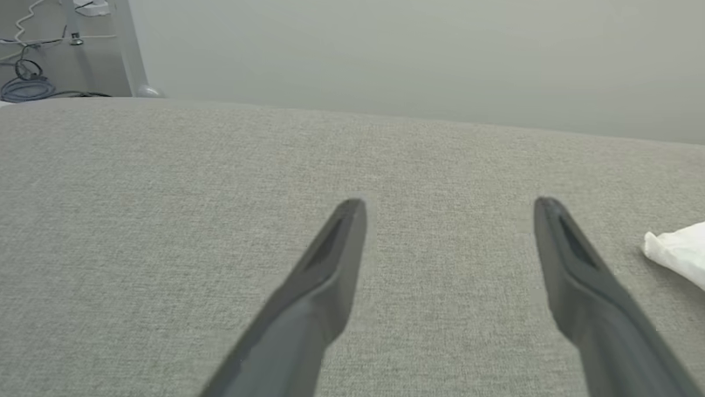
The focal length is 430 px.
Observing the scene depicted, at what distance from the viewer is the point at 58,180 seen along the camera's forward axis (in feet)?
1.050

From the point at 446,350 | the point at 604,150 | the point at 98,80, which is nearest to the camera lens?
the point at 446,350

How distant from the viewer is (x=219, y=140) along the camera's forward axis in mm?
363

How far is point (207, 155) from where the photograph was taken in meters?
0.341

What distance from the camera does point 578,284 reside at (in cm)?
7.3

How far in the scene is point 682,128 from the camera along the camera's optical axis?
2.032 feet

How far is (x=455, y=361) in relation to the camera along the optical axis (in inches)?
8.09

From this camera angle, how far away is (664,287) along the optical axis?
0.236 m

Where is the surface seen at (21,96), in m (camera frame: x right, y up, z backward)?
(-0.812, 0.255, -1.179)

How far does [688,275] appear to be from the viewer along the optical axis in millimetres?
223

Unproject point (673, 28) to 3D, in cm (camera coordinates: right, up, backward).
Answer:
(45.2, 24.4, -52.5)

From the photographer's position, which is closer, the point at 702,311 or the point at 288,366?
the point at 288,366

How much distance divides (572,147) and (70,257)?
0.395 m

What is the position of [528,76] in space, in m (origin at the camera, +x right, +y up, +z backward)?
(0.262, 0.185, -0.602)

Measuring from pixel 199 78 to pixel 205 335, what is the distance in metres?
0.544

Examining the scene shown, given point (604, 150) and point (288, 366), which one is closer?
point (288, 366)

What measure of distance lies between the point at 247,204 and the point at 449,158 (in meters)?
0.162

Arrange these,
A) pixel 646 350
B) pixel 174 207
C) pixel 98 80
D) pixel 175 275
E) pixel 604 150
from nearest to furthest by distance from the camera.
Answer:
pixel 646 350
pixel 175 275
pixel 174 207
pixel 604 150
pixel 98 80

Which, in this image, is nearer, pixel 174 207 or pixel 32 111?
pixel 174 207

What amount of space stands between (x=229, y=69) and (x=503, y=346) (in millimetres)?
585

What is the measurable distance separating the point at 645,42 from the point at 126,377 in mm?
690

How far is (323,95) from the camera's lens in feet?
2.188

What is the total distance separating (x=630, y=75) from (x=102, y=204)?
0.665 metres
